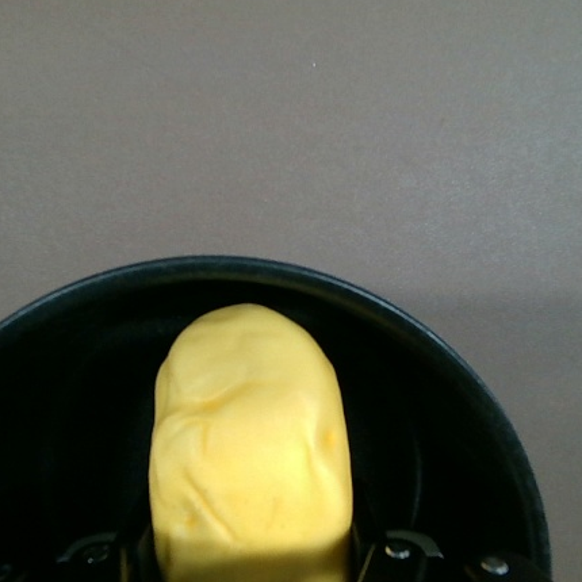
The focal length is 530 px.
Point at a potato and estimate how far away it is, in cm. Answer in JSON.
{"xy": [251, 447], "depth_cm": 11.8}
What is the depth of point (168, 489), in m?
0.12
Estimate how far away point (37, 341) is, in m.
0.13
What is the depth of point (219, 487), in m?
0.12
